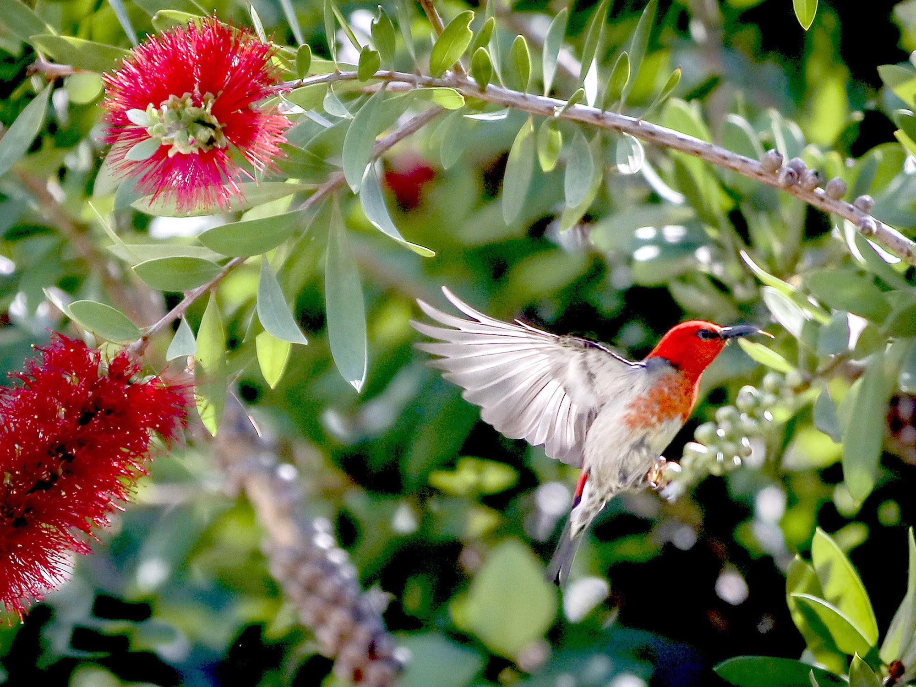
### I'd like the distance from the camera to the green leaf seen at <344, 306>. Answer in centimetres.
40.9 centimeters or so.

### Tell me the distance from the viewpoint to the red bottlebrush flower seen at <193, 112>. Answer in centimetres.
39.0 centimeters.

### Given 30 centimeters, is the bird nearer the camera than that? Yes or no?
No.

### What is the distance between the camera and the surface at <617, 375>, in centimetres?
Maybe 46.7 centimeters.

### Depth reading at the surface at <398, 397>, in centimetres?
Around 62.6 centimeters.

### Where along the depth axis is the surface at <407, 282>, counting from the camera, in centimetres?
Somewhere near 63.8 centimeters.

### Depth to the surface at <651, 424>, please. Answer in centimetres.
47.0 centimeters.

